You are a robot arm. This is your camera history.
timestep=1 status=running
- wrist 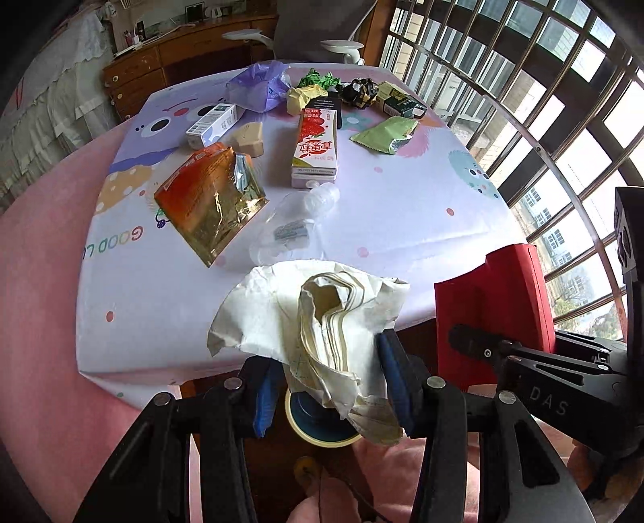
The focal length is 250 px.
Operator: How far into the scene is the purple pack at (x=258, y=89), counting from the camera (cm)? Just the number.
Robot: 28.8
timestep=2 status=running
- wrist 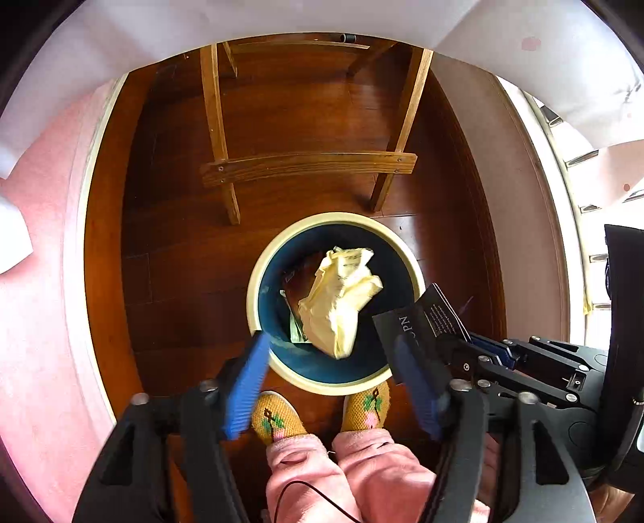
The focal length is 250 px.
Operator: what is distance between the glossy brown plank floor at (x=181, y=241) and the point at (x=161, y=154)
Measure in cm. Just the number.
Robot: 31.8
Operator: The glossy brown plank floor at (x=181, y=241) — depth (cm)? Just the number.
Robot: 58.6
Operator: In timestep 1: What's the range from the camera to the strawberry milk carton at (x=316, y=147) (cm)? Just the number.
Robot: 26.7
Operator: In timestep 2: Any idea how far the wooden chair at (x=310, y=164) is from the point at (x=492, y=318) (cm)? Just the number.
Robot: 73.7
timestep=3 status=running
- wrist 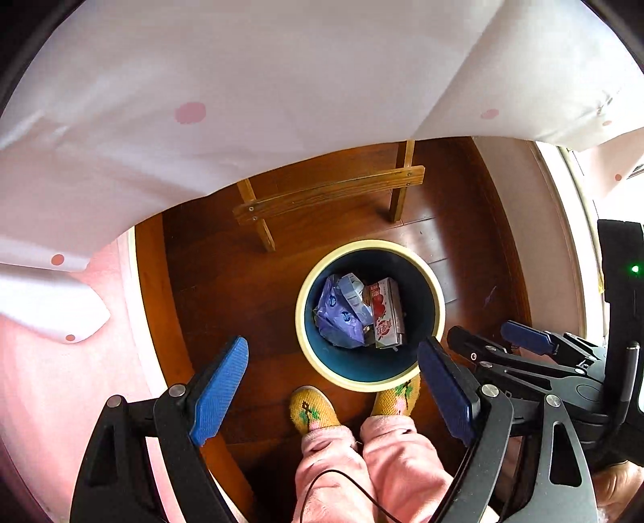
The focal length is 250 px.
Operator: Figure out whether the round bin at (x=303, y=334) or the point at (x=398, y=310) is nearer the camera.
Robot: round bin at (x=303, y=334)
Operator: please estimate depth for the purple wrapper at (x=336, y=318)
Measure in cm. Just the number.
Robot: 52.0
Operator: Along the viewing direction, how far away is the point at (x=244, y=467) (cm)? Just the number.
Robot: 65.9
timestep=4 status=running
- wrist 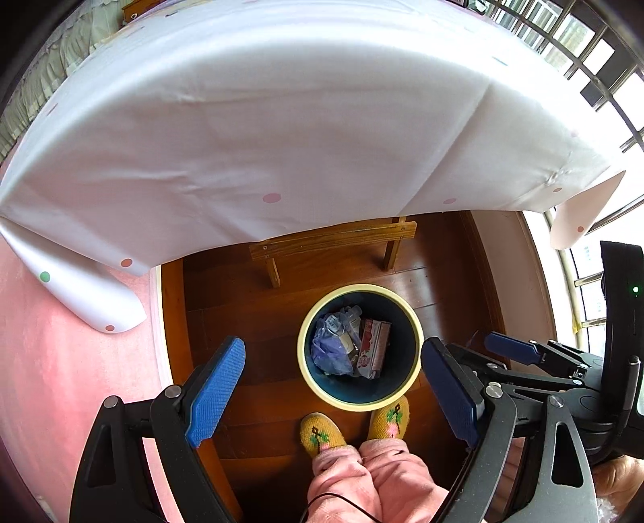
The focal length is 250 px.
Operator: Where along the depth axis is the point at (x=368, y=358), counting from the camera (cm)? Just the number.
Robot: 62.8
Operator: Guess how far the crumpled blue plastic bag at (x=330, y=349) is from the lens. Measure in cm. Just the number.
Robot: 62.6
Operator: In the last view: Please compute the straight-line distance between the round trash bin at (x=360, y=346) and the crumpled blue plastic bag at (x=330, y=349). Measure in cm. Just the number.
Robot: 7.8
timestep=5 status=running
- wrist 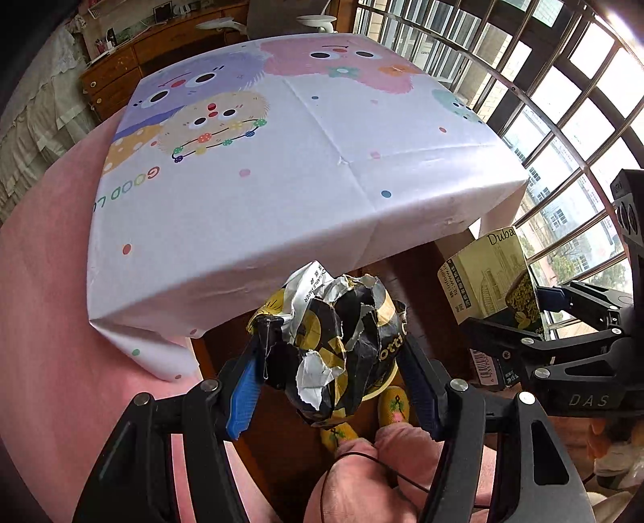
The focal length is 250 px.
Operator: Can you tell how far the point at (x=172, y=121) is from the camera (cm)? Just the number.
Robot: 29.5
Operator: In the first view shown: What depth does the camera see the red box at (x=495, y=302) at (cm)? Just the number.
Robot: 12.0
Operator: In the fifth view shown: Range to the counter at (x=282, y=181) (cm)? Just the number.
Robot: 25.6
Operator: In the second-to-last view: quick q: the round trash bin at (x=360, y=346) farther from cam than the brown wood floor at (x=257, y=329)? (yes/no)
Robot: No
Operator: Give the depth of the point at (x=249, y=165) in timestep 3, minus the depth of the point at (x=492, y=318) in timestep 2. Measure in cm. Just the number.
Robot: -57.7
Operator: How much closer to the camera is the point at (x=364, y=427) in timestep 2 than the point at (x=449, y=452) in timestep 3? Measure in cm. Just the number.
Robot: 12.0
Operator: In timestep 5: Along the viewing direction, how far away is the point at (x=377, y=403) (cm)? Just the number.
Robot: 81.9
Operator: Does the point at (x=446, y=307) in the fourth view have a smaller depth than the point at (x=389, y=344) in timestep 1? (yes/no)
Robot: No
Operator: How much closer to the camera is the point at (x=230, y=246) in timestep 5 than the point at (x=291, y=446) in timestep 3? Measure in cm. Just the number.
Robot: 44.2
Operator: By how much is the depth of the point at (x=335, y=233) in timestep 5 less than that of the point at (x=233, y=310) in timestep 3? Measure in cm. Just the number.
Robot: 44.3
